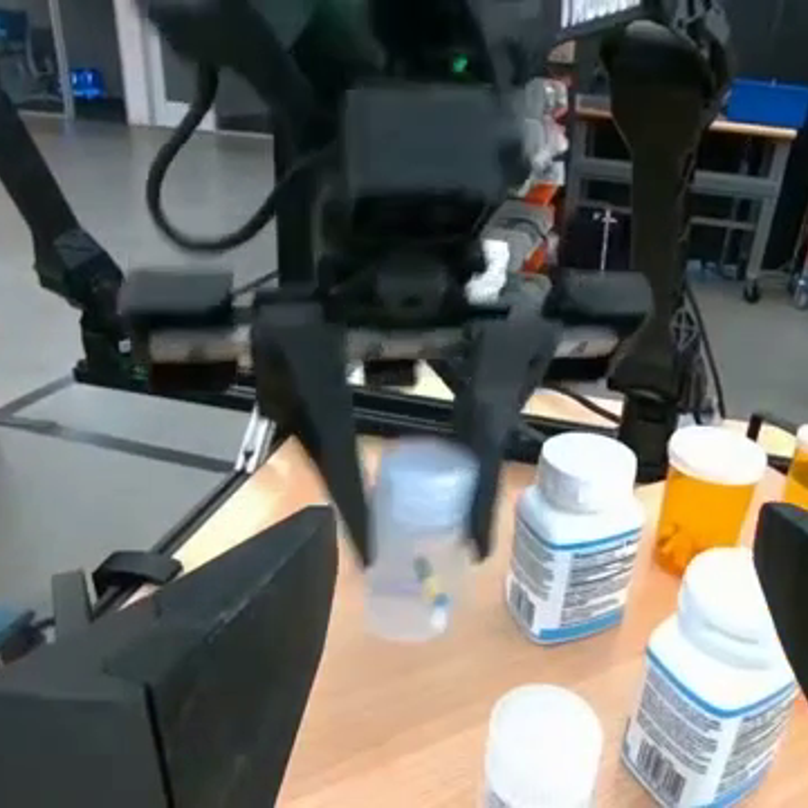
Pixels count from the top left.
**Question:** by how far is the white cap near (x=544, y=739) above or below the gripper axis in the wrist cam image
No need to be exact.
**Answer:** down: 10 cm

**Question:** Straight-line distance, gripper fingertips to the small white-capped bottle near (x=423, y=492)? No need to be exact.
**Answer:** 11 cm

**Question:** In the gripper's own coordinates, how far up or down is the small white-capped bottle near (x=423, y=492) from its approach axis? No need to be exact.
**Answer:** down: 5 cm

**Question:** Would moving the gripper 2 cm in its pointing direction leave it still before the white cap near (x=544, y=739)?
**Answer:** yes

